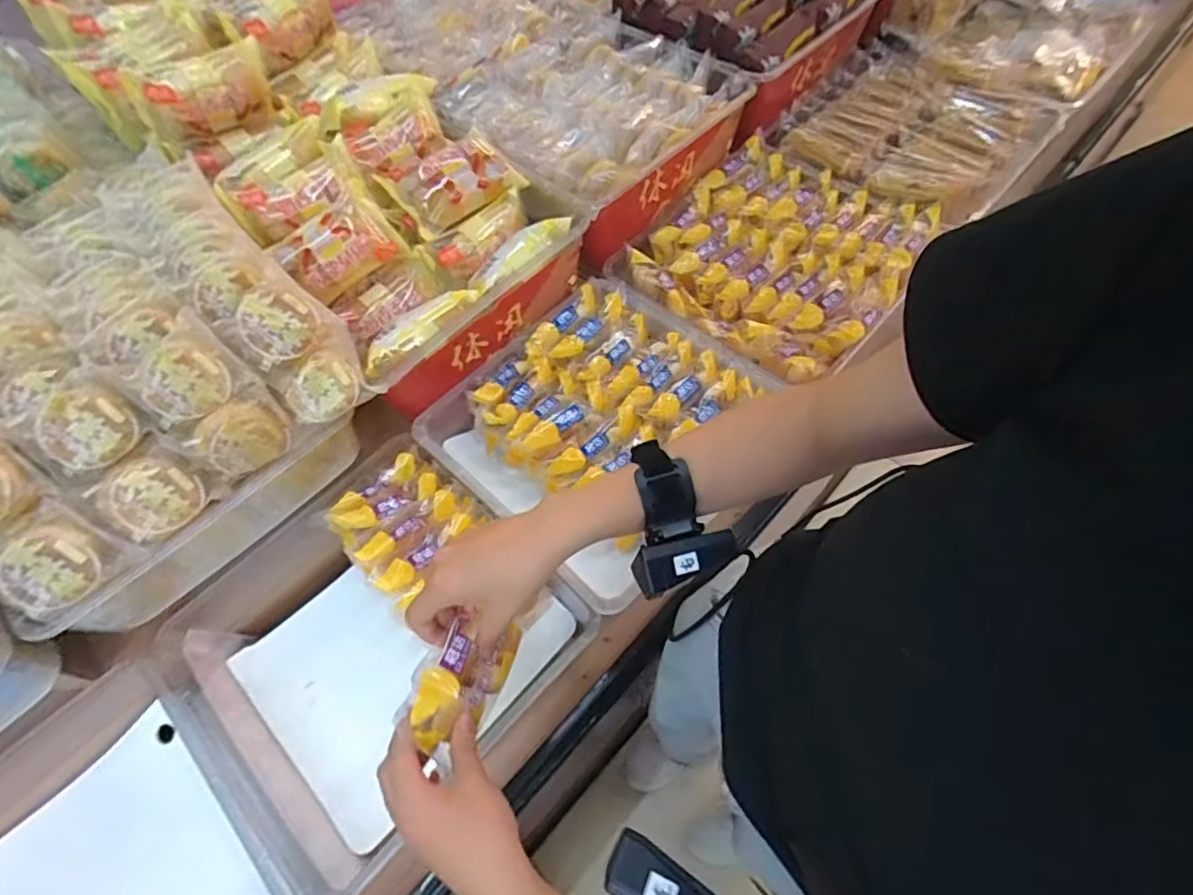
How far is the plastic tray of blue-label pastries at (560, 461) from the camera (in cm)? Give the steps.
Edge pixels: (760, 368), (564, 573)
Real size ~ 30.7 cm
Size in the image = sqrt((760 - 564)**2 + (573 - 368)**2) = 284 px
Focal length ~ 590 px
Depth = focal length * real size / size in the image = 590 * 30.7 / 284 = 63.8 cm
